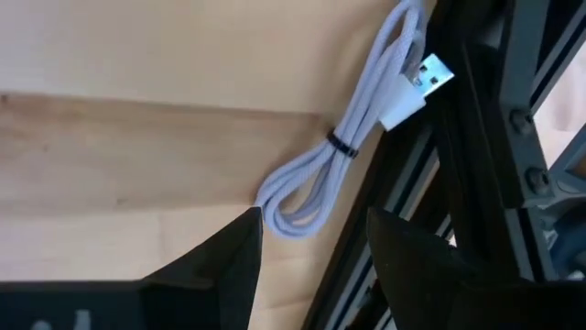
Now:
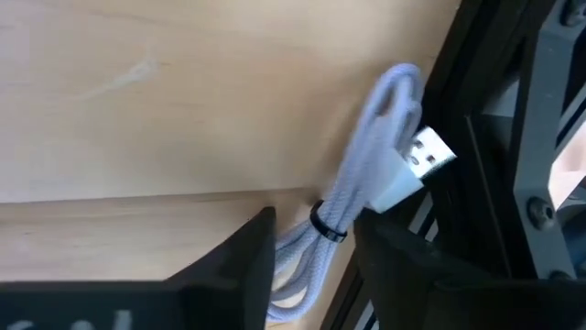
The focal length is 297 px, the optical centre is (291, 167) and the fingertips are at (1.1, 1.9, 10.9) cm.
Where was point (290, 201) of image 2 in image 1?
[307, 129]
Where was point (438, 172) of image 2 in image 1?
[439, 89]
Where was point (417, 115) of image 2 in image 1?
[422, 45]
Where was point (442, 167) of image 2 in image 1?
[443, 85]
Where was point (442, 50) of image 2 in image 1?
out of view
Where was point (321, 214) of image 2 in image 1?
[338, 130]
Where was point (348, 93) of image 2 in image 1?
[362, 28]
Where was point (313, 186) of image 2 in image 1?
[330, 113]
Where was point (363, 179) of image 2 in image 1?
[376, 97]
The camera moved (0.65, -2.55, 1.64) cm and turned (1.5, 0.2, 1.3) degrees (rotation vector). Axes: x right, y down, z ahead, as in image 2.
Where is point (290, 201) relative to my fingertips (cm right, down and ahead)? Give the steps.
Same point in image 1: (307, 129)
Lens distortion: small
Corrected for the turn = (307, 129) rotated by (-1.5, -0.2, -1.3) degrees = (305, 137)
Disparity in y = 137 - 201 = -64 px
Pixels from centre = 137 - 167 = -30 px
Depth = (focal length · move down - pixels from centre · move ahead) / disparity = (297 · (-2.55) - (-30) · 1.64) / (-64) = (-757.35 - (-49.2)) / (-64) = -708.15 / (-64) = 11.1 cm
Right of the camera = (x - centre x) · depth / focal length = (290 - 291) · 11.1 / 297 = 0.0 cm
Down from the camera = (y - centre y) · depth / focal length = (201 - 167) · 11.1 / 297 = 1.3 cm
From the fingertips = (right, down, depth) - fingertips = (0.0, 1.3, 11.1) - (1.1, 1.9, 10.9) = (-1.1, -0.6, 0.2) cm
Would the fingertips close on that exact spot? yes
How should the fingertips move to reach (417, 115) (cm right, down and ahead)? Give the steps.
Same point in image 1: (422, 45)
Lens distortion: small
Corrected for the turn = (422, 45) rotated by (-1.5, -0.2, -1.3) degrees = (417, 51)
Disparity in y = 51 - 115 = -64 px
Pixels from centre = 51 - 167 = -116 px
Depth = (focal length · move down - pixels from centre · move ahead) / disparity = (297 · (-2.55) - (-116) · 1.64) / (-64) = (-757.35 - (-190.24)) / (-64) = -567.11 / (-64) = 8.9 cm
Right of the camera = (x - centre x) · depth / focal length = (417 - 291) · 8.9 / 297 = 3.8 cm
Down from the camera = (y - centre y) · depth / focal length = (115 - 167) · 8.9 / 297 = -1.6 cm
From the fingertips = (right, down, depth) - fingertips = (3.8, -1.6, 8.9) - (1.1, 1.9, 10.9) = (2.7, -3.5, -2.0) cm
Would the fingertips close on that exact spot? no
